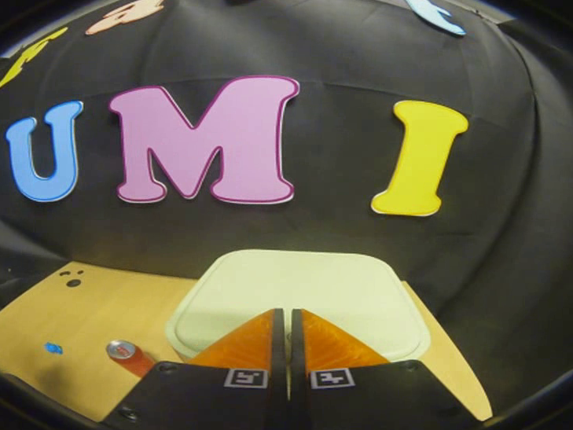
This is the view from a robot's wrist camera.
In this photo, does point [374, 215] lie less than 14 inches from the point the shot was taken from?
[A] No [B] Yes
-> A
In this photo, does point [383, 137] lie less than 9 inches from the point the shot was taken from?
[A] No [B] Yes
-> A
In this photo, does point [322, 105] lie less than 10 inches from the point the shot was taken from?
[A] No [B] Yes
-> A
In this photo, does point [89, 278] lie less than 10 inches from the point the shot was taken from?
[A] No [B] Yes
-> A
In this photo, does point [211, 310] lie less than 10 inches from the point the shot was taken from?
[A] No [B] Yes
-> B
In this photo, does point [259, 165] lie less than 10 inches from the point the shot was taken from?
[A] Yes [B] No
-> B
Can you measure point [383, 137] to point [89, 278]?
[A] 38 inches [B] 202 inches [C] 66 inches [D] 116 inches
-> A
